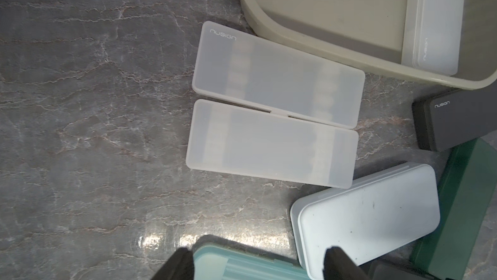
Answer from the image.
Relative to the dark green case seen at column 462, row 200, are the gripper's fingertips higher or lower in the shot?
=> lower
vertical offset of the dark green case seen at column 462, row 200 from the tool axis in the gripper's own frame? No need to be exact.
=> 12 cm down
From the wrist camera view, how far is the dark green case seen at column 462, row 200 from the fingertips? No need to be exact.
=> 36 cm
